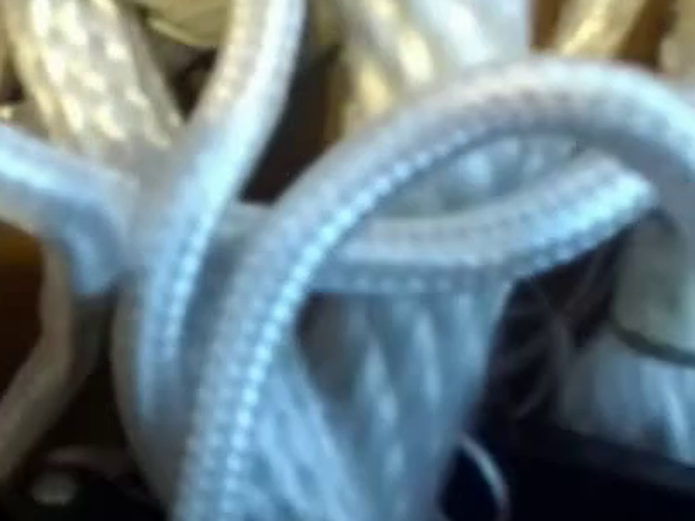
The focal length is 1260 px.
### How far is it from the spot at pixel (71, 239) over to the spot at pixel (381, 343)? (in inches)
1.3 in.

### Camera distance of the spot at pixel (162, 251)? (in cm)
12.0 cm.

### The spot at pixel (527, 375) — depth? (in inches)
5.9 in.

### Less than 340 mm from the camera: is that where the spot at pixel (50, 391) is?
Yes.

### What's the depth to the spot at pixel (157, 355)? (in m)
0.120 m.

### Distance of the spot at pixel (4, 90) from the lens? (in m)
0.139 m.

